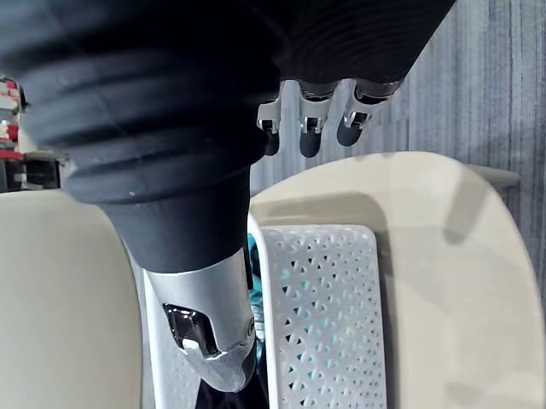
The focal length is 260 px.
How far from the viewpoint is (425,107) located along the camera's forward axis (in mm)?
586

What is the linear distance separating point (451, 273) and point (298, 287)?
12.3 centimetres

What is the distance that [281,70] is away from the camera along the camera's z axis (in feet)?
0.22

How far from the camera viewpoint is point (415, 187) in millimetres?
216

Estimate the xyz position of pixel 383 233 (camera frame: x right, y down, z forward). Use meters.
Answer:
(0.107, 0.016, 0.237)

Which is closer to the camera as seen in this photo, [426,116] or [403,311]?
[403,311]

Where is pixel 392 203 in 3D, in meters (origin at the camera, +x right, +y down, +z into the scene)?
(0.112, -0.011, 0.229)

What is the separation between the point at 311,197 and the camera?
29.8 cm

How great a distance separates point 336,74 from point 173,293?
0.267ft

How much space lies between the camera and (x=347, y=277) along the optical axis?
0.22m

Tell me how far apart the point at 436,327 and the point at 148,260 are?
0.24 m

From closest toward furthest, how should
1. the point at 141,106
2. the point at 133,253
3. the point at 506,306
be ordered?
the point at 141,106, the point at 133,253, the point at 506,306

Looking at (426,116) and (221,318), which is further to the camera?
(426,116)

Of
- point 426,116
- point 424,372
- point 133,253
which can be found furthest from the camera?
point 426,116

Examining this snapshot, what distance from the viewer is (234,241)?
0.07 meters

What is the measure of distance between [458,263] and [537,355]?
0.07m

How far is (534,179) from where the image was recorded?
46.2 cm

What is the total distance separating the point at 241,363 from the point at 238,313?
0.02 meters

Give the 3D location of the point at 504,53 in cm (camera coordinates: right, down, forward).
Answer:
(45.1, -30.9, 47.7)

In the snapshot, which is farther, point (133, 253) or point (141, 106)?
point (133, 253)

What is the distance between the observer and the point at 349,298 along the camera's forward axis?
0.22 m

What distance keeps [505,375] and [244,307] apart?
8.91 inches

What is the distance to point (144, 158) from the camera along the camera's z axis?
0.05 metres
